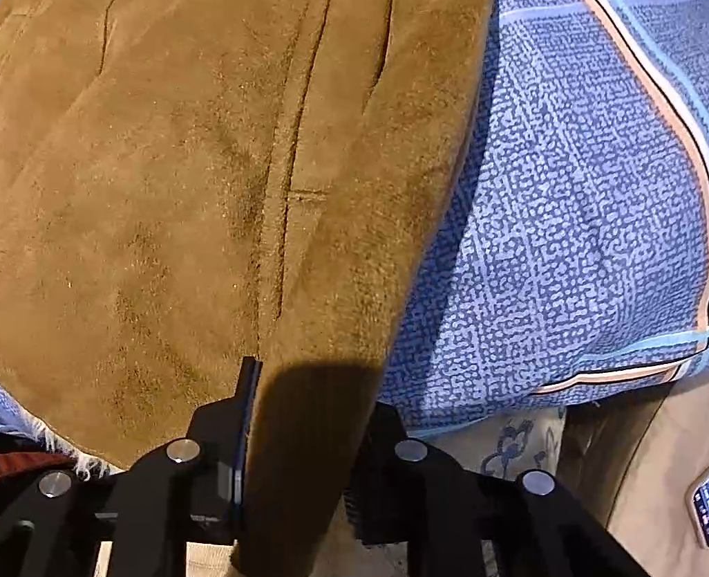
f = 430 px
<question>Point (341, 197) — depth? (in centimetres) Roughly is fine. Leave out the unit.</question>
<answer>10</answer>
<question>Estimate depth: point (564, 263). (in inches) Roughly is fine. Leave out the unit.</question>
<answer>5</answer>
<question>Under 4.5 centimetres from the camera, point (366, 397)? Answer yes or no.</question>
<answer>no</answer>
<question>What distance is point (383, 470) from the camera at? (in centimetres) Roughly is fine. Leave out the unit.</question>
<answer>8</answer>
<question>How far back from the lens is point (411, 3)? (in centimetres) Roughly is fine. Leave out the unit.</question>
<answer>13</answer>
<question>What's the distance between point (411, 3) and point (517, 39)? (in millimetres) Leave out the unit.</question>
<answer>47</answer>
